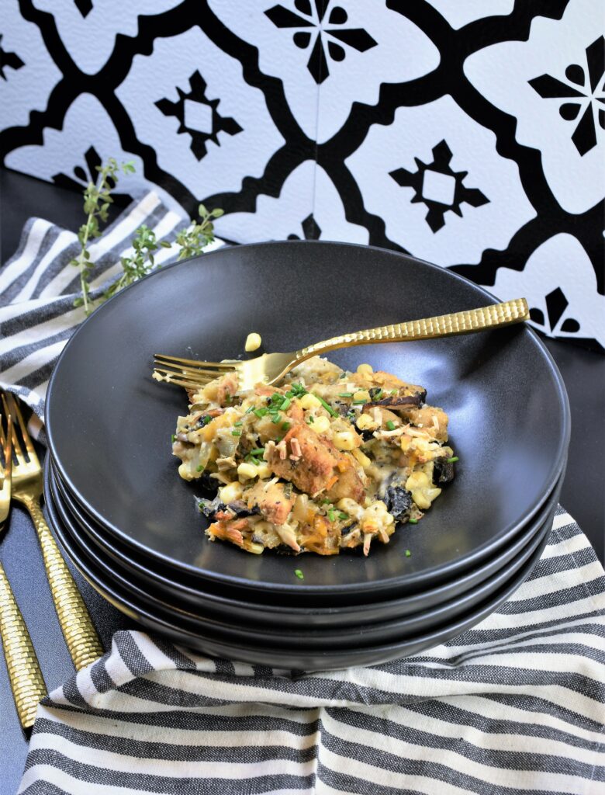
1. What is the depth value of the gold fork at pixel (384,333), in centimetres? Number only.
66.6
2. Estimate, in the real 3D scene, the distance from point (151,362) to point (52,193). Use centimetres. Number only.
28.9
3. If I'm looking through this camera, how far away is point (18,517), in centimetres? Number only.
65.8
